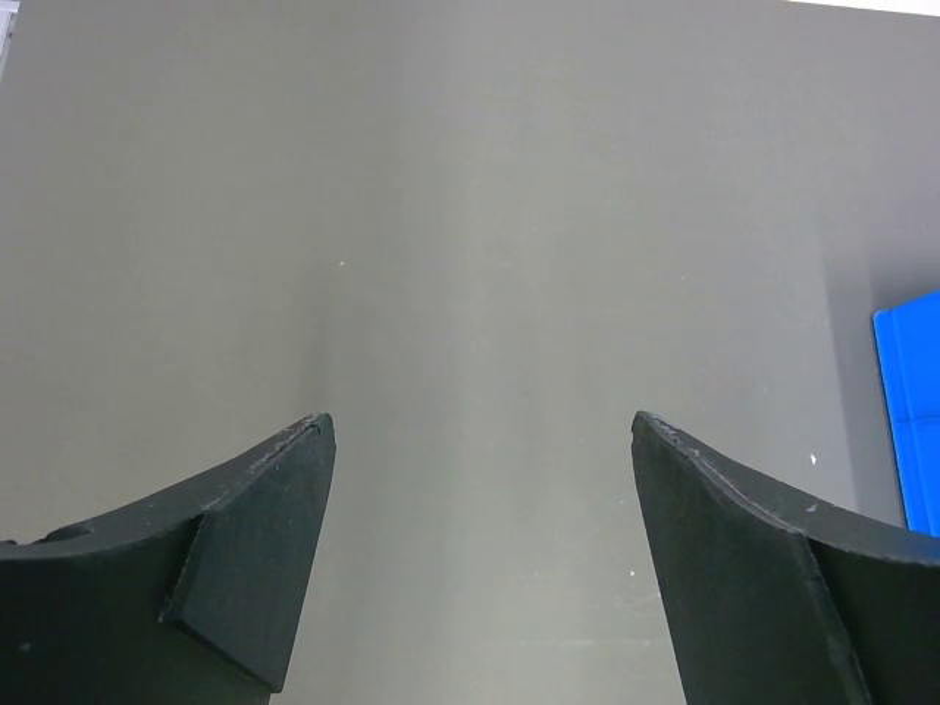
To reach the bright blue rectangular plastic tray at <905, 329>, the hand has to go right.
The remaining forward travel before the fingers are even with the bright blue rectangular plastic tray at <905, 329> is 19 centimeters.
